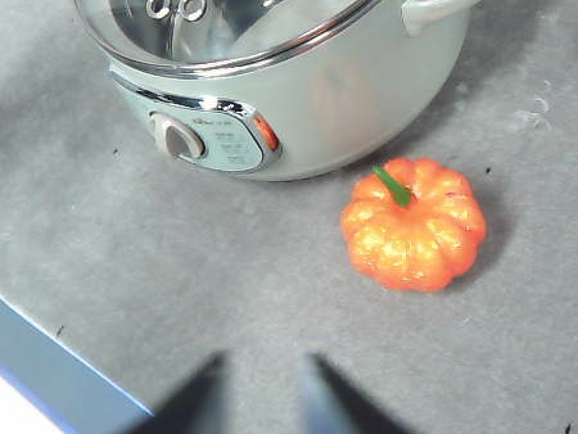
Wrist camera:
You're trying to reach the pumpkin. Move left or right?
right
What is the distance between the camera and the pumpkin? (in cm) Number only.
32.9
